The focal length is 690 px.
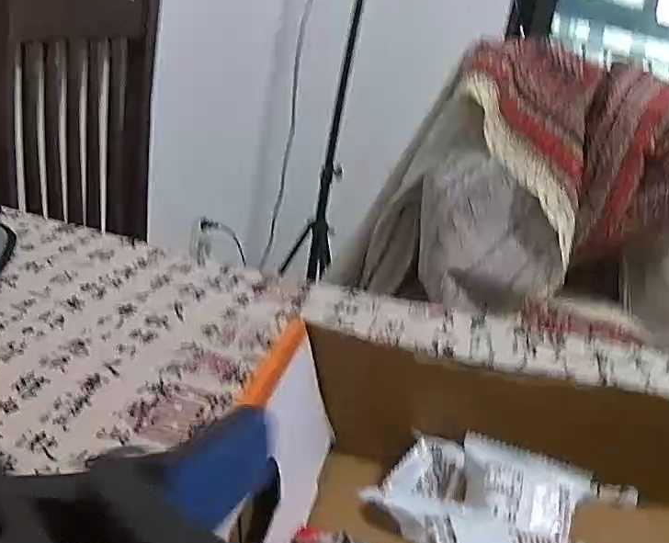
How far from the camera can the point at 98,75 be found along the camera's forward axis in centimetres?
93.4

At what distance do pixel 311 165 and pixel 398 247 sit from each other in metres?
0.634

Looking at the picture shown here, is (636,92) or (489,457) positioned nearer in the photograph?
(489,457)

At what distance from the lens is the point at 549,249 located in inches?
37.06

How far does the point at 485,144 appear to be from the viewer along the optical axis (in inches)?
40.41

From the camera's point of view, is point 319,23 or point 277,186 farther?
point 277,186

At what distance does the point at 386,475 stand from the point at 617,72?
90.7 centimetres

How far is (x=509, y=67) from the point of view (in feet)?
3.458

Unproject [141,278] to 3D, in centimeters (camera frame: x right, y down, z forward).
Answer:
(-15.4, 0.7, 52.8)

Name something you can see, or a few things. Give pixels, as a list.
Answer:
- white packet [497,523]

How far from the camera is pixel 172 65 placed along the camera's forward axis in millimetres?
1212

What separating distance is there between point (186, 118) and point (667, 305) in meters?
0.971

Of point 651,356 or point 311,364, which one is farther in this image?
point 651,356

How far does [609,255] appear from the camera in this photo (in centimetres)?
108.0

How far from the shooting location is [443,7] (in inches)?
63.38

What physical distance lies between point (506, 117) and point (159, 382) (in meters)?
0.792

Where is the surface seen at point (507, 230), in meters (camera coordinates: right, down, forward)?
(0.250, -0.060, 0.972)

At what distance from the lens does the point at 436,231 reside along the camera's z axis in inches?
40.50
